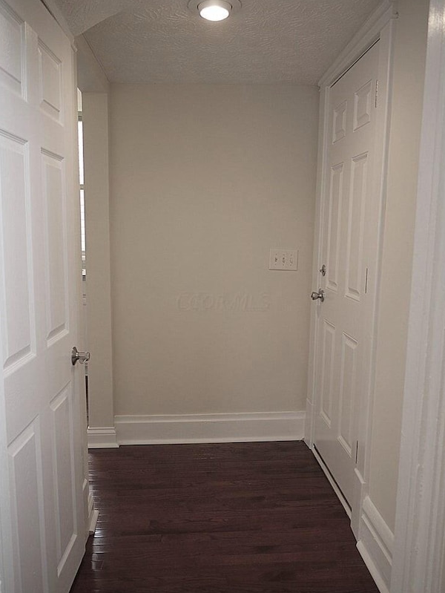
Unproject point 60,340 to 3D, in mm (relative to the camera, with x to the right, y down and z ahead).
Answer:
(-557, 150, 1720)

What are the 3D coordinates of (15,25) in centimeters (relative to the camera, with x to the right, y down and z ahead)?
(-54, -71, 132)

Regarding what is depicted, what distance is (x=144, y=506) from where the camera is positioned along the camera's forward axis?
2.46 meters

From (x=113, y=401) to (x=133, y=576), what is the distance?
1.28 metres

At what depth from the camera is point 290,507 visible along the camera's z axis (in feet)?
8.09

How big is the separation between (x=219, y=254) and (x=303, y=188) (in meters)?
0.65

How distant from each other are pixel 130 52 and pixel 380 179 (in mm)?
1350

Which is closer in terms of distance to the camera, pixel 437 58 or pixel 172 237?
pixel 437 58

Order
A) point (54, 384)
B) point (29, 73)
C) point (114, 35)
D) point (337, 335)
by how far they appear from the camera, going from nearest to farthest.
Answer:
point (29, 73)
point (54, 384)
point (114, 35)
point (337, 335)

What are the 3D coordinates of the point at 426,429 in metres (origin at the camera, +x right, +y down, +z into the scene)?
(0.48, 0.31, 1.17)

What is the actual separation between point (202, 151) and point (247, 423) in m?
1.71

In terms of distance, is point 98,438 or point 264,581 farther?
point 98,438

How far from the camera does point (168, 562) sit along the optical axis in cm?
206

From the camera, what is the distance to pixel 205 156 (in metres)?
2.99

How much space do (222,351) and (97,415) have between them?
0.87 metres

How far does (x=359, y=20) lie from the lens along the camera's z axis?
2067 mm

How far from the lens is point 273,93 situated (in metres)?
2.97

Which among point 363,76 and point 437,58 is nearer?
point 437,58

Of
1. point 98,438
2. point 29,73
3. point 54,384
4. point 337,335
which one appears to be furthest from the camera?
point 98,438

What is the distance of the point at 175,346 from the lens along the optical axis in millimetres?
3118

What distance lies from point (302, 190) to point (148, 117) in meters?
1.01

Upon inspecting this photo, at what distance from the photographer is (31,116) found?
1420 mm

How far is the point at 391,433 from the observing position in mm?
1902
